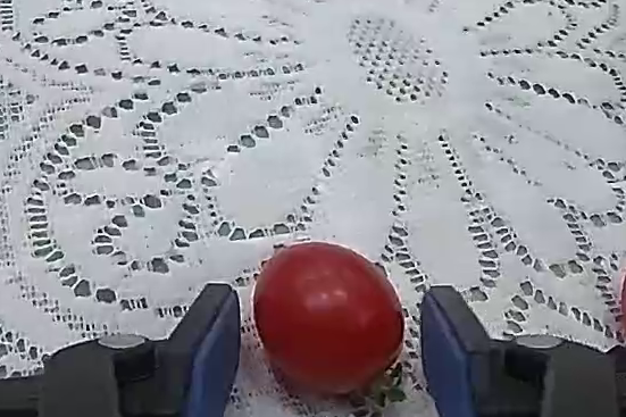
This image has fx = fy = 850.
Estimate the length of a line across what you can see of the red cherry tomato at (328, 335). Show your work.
Actual size ≈ 2.8 cm
Opposite edges: (328, 244), (328, 393)
Apparent size = 393 - 244 = 149 px
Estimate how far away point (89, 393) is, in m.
0.090
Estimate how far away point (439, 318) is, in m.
0.132
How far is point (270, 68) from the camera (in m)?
0.228
